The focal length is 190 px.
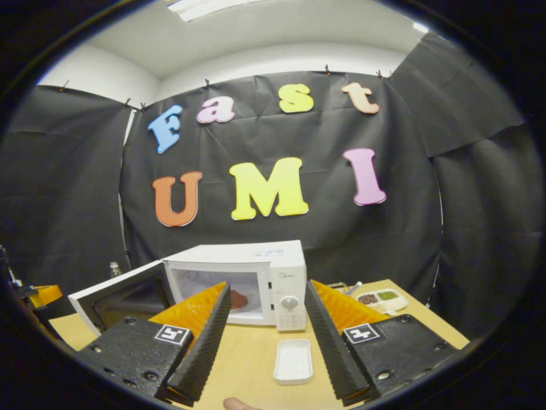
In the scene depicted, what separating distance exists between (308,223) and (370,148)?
545 millimetres

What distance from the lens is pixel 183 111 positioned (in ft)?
3.33

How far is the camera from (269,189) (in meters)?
0.93

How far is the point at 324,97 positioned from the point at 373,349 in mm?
1177

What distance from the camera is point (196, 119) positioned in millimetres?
990

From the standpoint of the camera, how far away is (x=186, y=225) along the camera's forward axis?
37.86 inches

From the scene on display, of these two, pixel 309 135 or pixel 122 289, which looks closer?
pixel 122 289

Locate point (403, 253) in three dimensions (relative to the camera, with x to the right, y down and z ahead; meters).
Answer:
(0.692, 0.262, 0.804)

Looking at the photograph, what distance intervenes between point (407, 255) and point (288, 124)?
0.99 meters

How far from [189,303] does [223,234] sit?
88.4 cm

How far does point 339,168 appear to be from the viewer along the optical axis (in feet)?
2.89

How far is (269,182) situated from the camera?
0.93 m

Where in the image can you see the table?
[248,369]

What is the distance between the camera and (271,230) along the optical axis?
92.3 centimetres

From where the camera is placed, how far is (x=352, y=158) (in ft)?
2.85

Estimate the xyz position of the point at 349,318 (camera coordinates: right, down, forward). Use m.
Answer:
(0.043, 0.067, 0.080)

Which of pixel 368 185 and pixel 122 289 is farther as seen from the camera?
pixel 368 185

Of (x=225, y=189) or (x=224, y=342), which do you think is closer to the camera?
(x=224, y=342)
